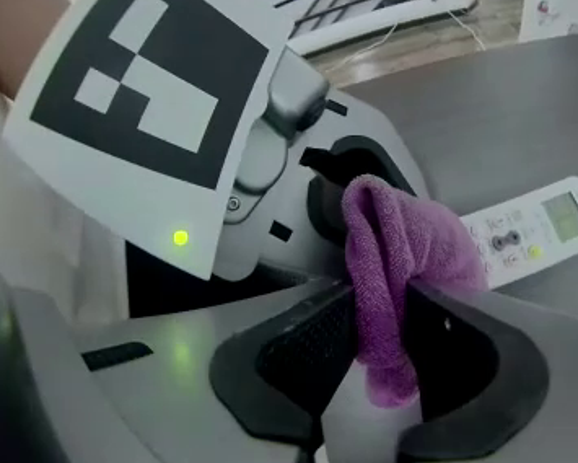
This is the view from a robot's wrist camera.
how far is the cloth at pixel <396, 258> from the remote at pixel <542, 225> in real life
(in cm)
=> 10.7 cm
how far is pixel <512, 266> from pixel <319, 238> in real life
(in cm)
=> 11.3 cm
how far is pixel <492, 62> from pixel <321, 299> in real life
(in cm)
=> 27.8 cm
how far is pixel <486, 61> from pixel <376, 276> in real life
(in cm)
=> 25.8 cm
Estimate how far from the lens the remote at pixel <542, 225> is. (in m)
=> 0.100 m
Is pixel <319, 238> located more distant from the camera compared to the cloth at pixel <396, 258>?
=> yep
